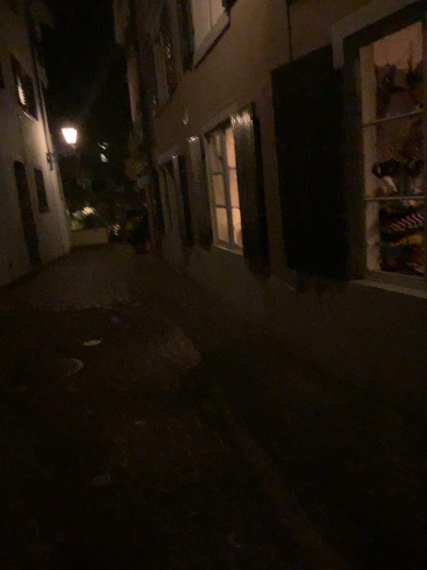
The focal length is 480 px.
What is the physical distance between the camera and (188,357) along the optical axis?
4639mm

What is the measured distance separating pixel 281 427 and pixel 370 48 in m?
2.57

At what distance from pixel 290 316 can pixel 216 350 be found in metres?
0.91

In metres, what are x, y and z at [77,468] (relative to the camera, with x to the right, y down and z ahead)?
(-0.81, 1.10, 2.91)

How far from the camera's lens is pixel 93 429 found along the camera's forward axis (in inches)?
133

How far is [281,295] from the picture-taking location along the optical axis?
4.35 metres

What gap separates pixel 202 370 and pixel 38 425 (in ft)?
4.57

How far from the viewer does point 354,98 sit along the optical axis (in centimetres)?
311

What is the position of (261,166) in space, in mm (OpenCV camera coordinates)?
(431, -1065, 4334)

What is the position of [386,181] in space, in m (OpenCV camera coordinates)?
(1.12, -0.67, 3.14)

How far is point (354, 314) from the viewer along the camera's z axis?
3.33m

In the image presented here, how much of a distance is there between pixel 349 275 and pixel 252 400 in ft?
3.71

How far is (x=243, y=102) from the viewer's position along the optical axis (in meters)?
4.51

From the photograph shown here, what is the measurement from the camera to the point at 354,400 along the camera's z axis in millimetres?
3267

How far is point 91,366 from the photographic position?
15.4 feet

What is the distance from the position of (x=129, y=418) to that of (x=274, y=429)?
1.07 meters

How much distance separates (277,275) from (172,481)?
2.16 meters

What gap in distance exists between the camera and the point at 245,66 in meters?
4.38
